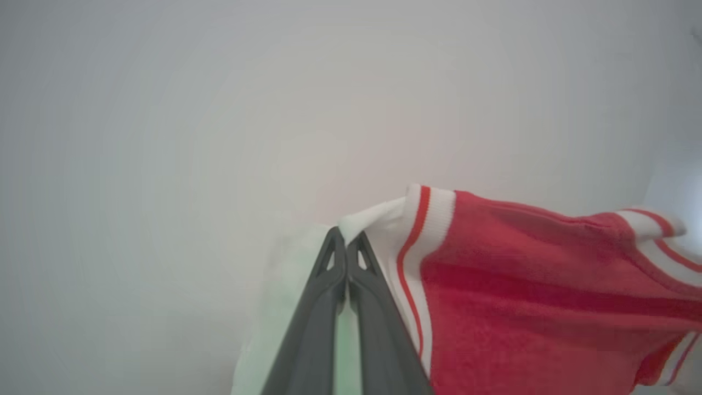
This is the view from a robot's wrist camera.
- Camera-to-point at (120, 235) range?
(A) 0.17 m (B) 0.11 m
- A
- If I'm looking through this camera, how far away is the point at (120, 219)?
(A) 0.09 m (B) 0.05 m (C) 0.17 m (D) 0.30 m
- C
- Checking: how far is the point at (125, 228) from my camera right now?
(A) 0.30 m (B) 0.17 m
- B
